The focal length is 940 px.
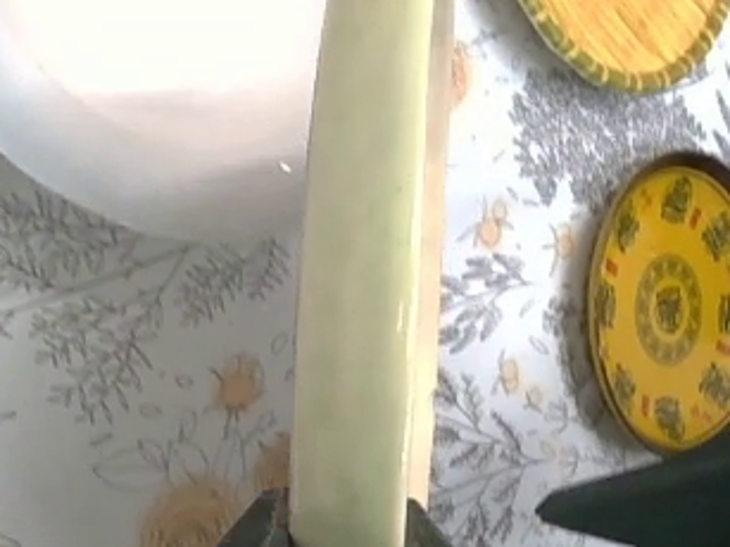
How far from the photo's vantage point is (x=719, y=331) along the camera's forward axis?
0.494 meters

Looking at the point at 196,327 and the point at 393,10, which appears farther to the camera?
the point at 196,327

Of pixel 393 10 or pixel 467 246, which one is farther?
pixel 467 246

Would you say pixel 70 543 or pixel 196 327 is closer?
pixel 70 543

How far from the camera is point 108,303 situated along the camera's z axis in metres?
0.296

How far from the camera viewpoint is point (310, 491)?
11.5cm

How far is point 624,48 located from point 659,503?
219mm

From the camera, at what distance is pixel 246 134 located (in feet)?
0.992

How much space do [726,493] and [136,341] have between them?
0.198 meters

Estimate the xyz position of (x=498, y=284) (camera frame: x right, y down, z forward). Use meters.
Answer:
(0.057, 0.006, 0.403)

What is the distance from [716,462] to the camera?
0.293 metres

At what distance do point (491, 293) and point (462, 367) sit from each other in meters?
0.035

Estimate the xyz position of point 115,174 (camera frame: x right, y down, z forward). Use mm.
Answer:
(-69, -27, 263)

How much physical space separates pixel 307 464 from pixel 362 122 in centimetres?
4.3

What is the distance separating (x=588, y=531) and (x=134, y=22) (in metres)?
0.223

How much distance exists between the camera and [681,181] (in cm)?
47.2

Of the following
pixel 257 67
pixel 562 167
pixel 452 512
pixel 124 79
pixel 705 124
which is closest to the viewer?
pixel 124 79

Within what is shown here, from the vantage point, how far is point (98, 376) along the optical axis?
0.957 feet

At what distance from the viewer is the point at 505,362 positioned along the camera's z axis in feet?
1.327

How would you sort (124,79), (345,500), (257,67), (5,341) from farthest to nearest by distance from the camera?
(257,67)
(124,79)
(5,341)
(345,500)

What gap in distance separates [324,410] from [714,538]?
248 mm

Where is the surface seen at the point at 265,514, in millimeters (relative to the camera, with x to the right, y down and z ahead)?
(-14, 33, 126)

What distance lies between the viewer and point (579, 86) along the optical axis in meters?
0.440
